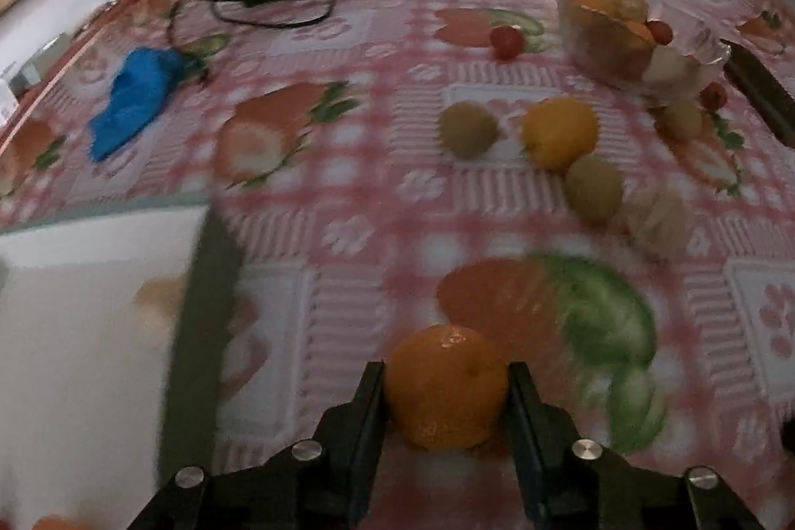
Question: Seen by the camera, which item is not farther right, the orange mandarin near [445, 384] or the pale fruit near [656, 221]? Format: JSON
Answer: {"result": "the orange mandarin"}

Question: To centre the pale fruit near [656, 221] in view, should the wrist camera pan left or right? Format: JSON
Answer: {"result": "right"}

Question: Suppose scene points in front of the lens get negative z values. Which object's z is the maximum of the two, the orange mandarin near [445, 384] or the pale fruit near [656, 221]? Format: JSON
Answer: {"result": "the orange mandarin"}

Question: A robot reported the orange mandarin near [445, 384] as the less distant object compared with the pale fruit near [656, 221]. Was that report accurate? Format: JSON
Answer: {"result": "yes"}

